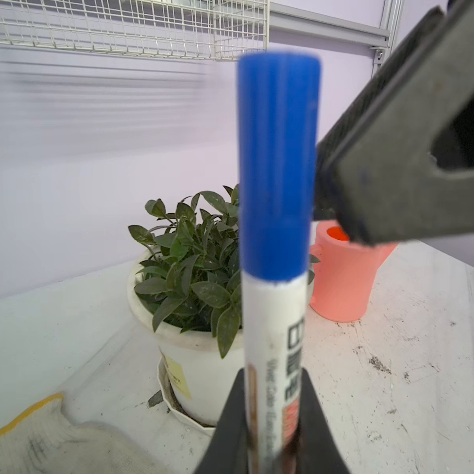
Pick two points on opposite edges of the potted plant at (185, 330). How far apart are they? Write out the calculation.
Real size ≈ 19.4 cm
Opposite edges: (181, 200), (188, 414)
Apparent size = √((188 − 181)² + (414 − 200)²) = 214 px
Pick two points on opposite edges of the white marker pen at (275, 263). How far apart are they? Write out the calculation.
Real size ≈ 1.2 cm
Opposite edges: (240, 263), (307, 263)
Apparent size = 307 − 240 = 67 px
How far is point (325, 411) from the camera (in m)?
0.286
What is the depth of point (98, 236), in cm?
43.9
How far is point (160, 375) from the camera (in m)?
0.292
